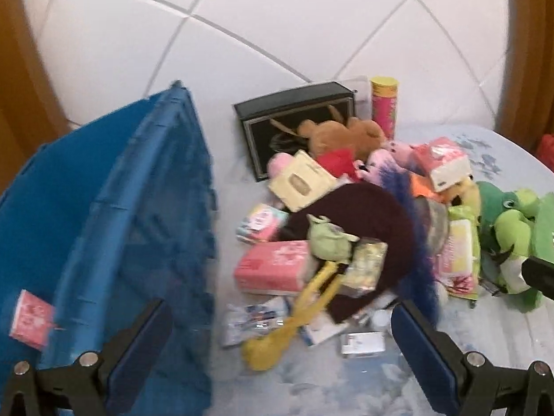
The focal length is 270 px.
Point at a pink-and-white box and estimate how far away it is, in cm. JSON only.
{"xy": [274, 267], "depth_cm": 40.8}
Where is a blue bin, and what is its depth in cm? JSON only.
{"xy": [101, 227], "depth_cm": 19.4}
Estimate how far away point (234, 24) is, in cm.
53.4
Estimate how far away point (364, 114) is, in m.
0.751
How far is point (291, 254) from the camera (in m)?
0.422
